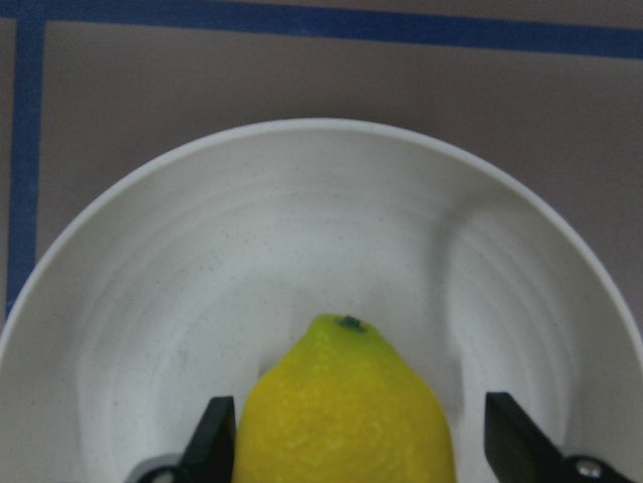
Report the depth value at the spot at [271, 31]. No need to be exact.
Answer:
15cm.
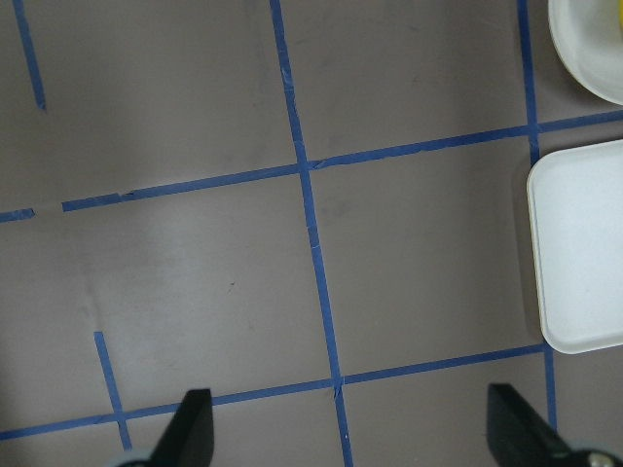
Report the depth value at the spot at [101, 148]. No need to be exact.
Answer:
45cm.
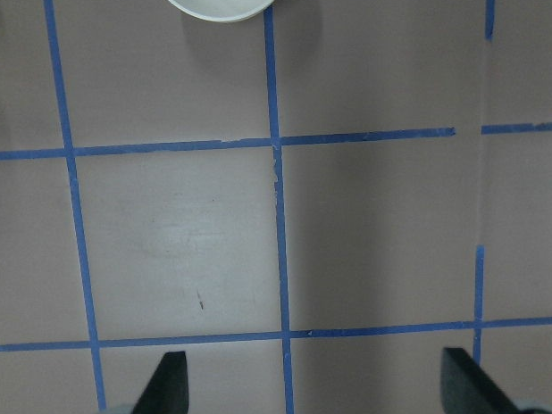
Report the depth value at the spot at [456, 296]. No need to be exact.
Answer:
50cm.
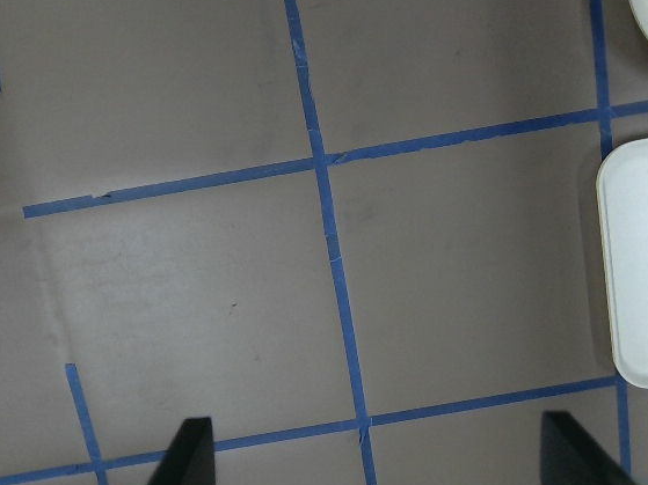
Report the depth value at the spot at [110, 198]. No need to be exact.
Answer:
45cm.
